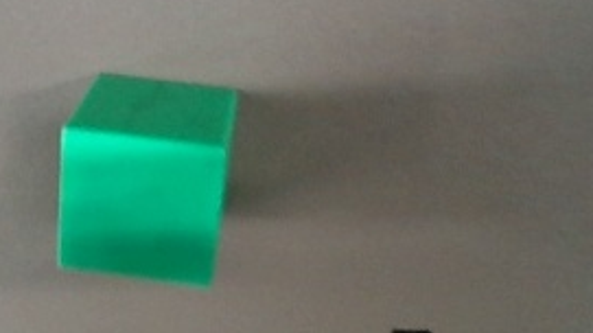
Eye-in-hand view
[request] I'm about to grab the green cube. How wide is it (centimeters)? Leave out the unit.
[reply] 3.5
